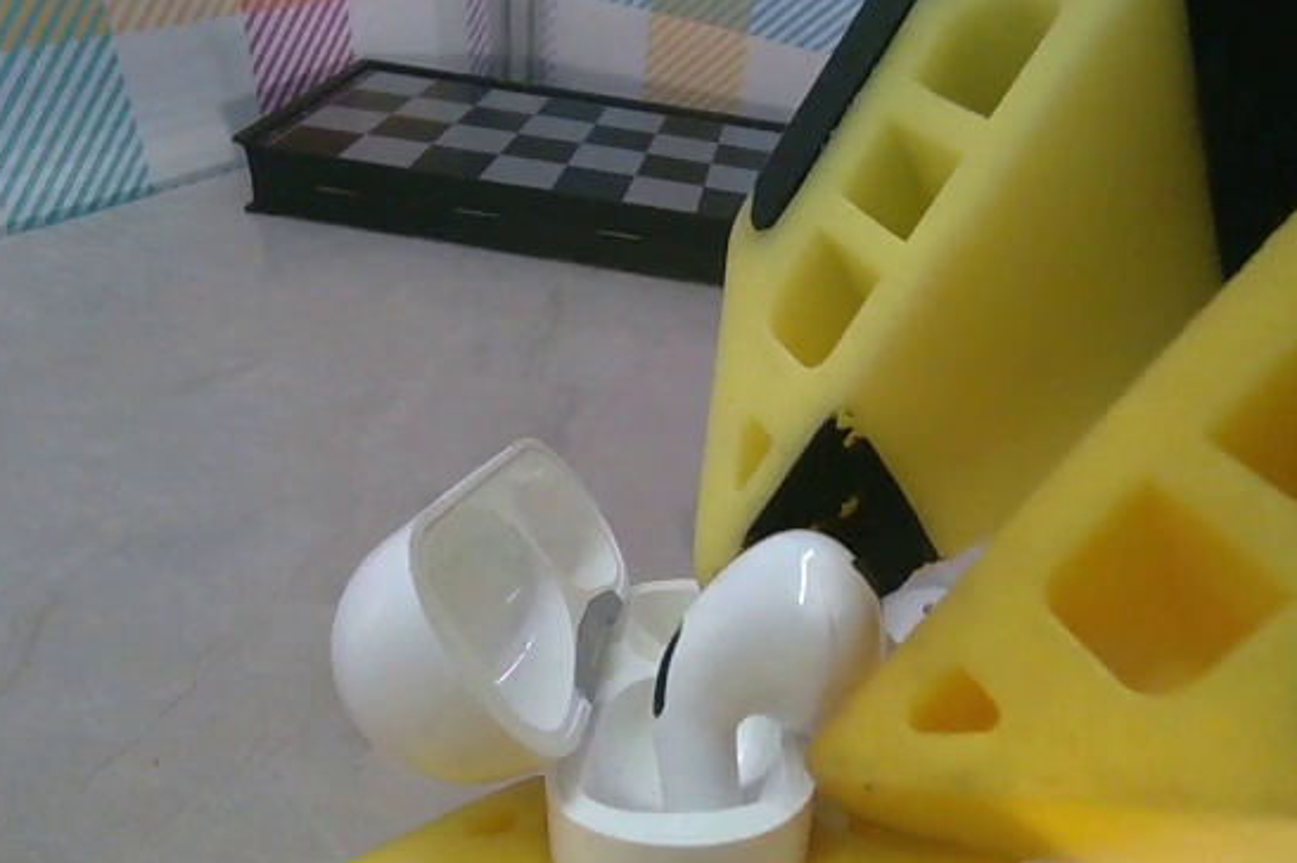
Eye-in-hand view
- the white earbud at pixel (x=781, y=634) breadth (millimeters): 13
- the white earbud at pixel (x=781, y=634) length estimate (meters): 0.022
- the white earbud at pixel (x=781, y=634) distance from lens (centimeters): 6.7
